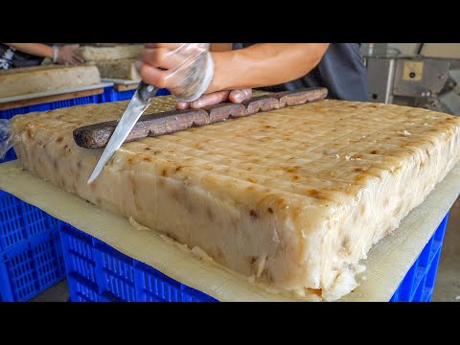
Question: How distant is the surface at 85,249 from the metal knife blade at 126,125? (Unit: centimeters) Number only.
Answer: 22.9

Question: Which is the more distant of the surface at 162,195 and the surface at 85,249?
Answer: surface at 85,249

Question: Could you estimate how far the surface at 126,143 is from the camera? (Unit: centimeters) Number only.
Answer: 95.5

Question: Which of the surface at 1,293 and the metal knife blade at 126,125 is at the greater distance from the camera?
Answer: surface at 1,293

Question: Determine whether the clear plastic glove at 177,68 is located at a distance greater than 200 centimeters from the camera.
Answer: no

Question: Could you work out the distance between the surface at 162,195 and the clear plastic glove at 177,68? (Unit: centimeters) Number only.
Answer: 23.3

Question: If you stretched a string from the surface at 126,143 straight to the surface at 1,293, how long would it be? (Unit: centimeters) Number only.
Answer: 63.7

